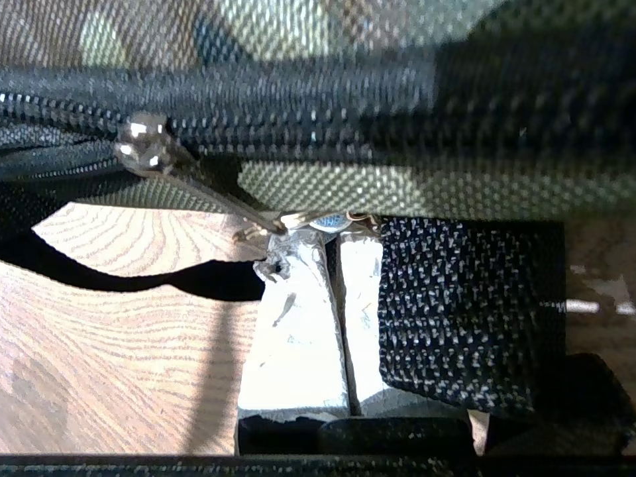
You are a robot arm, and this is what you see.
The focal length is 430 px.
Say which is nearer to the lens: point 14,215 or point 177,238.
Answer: point 14,215
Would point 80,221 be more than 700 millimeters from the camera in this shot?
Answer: no
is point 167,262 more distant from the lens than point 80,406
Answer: no
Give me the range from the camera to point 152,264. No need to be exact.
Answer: about 290 millimeters
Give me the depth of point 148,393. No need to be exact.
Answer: about 299 millimeters
